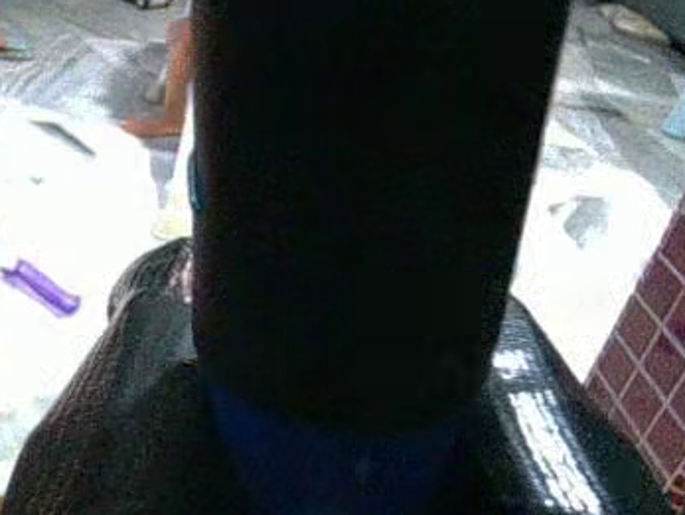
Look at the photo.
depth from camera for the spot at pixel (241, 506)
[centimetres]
6.3 cm
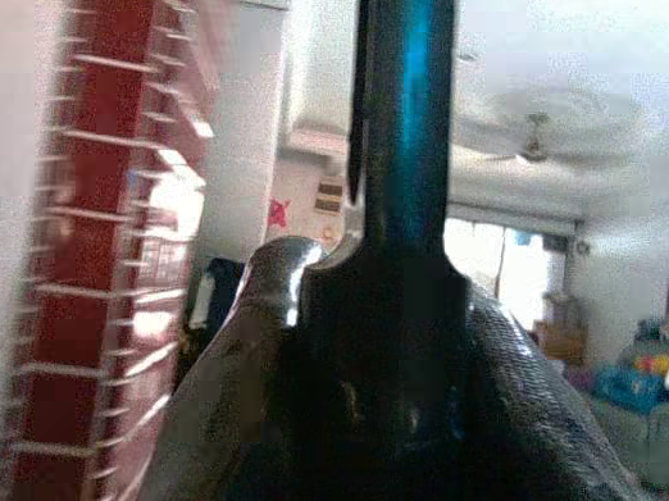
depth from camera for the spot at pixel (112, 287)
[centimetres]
33.9 cm
